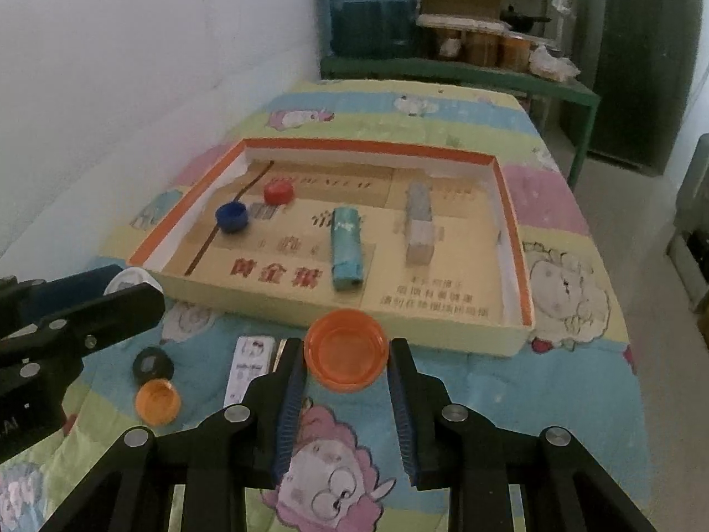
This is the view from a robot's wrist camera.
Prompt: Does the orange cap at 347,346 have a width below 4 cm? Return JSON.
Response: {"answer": true}

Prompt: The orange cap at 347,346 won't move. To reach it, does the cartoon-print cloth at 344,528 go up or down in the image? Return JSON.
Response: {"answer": "up"}

